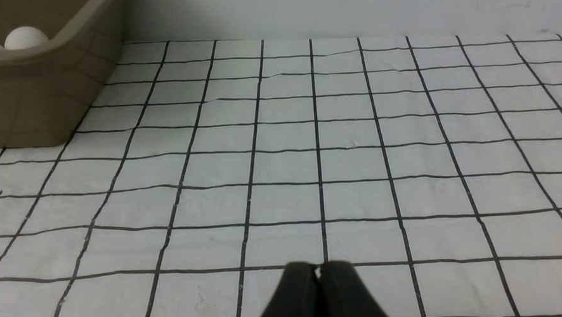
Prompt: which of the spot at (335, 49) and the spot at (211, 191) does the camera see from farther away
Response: The spot at (335, 49).

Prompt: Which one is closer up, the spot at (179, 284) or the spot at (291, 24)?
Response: The spot at (179, 284).

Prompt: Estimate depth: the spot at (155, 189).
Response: 15.6 in.

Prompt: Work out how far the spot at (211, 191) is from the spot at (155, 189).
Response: 1.5 in.

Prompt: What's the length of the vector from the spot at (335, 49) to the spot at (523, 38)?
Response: 7.2 in.

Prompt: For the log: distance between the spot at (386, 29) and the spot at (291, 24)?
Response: 3.8 in.

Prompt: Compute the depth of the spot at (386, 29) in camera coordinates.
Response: 22.7 in.

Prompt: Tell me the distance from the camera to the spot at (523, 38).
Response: 21.9 in.

